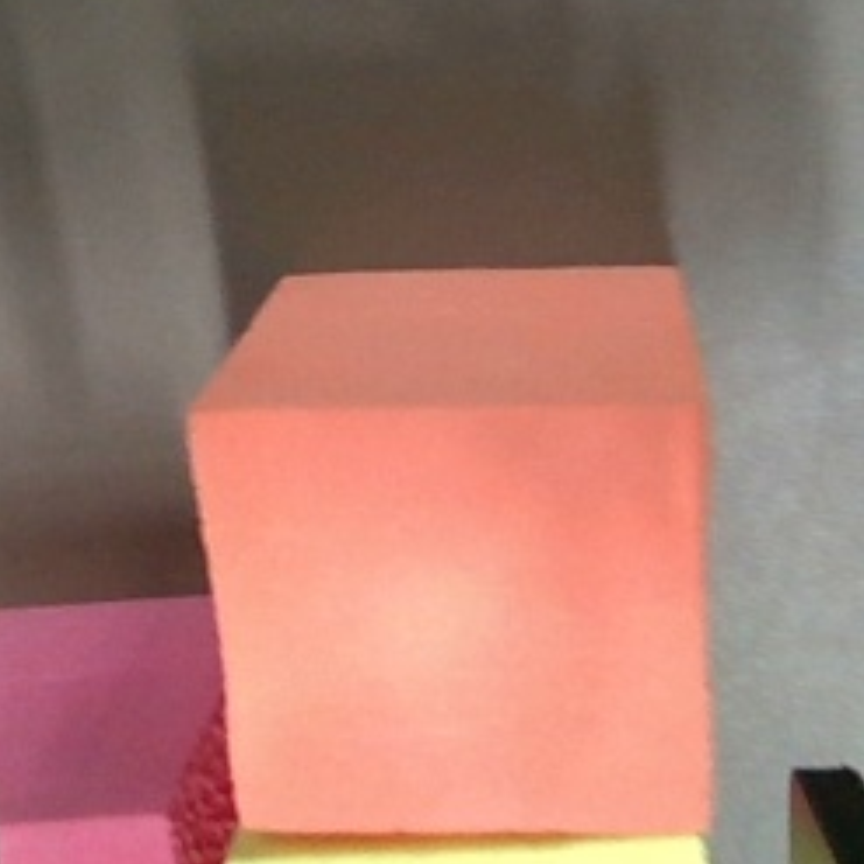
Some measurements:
Estimate how far from the lens the orange block is.
15.6 cm
Test: the orange block width greater than 3 cm? Answer yes or no.
yes
